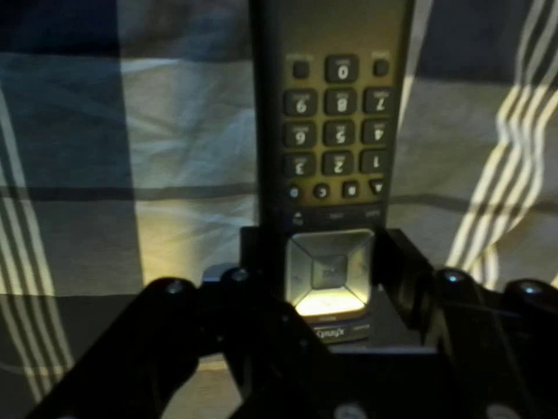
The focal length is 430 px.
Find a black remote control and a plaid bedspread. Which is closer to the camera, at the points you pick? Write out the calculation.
Black remote control: pixel (328, 44), depth ≈ 12.8 cm
Plaid bedspread: pixel (60, 114), depth ≈ 22.0 cm
Depths: 12.8 < 22.0
Closer: black remote control
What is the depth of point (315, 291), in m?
0.155
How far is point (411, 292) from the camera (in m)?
0.136
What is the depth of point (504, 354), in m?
0.086
